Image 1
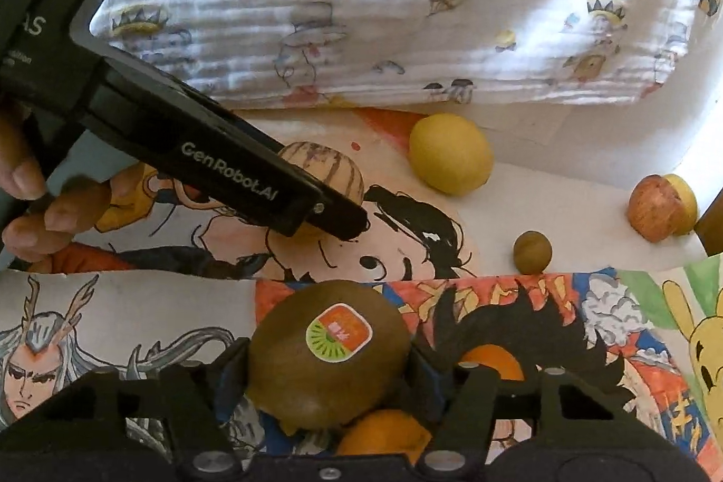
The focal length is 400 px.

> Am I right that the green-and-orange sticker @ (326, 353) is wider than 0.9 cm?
Yep.
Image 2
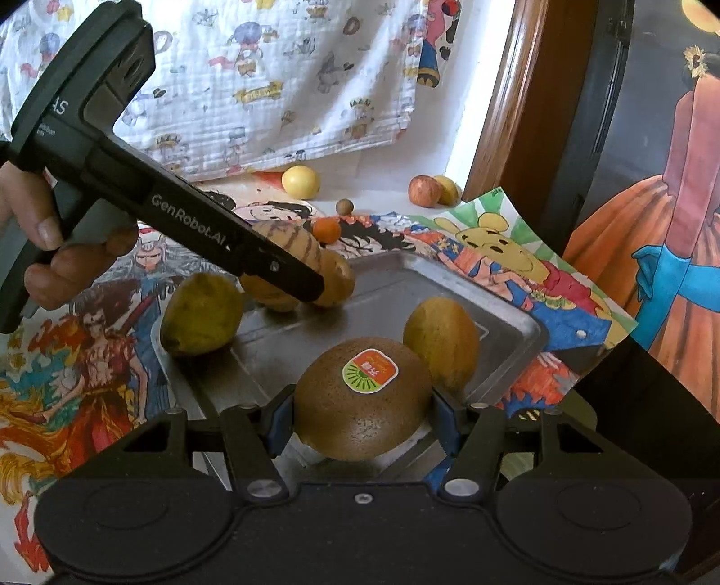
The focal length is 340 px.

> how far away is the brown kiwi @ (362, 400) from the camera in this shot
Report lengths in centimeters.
11.1
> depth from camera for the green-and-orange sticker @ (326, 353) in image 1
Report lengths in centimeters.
11.3
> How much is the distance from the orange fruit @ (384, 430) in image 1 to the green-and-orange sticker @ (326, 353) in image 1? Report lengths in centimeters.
3.7
